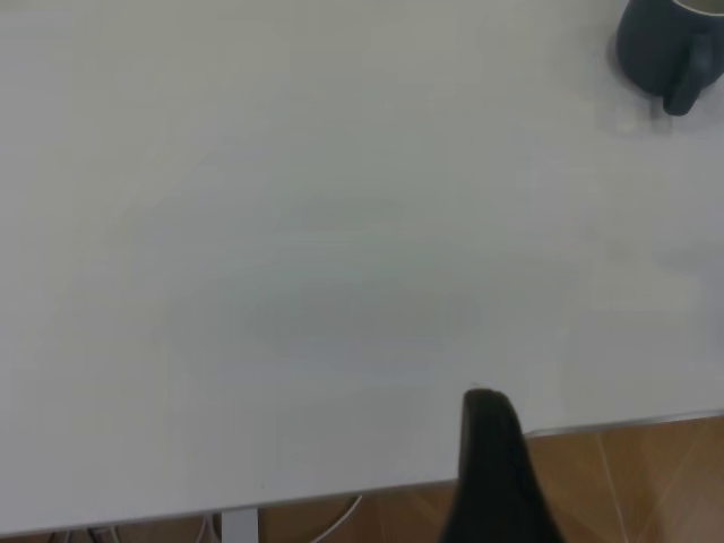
Calculate the distance from the mug at pixel (x=670, y=48) to pixel (x=234, y=503). -> 44.1 centimeters
what depth is pixel (x=234, y=177) at -> 54.9 centimeters
How far does the camera sit from pixel (x=559, y=382)? -> 47.9 centimeters
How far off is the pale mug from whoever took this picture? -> no pale mug in this image
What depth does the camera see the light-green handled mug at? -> not in frame
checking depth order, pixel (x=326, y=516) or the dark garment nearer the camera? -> not in the image
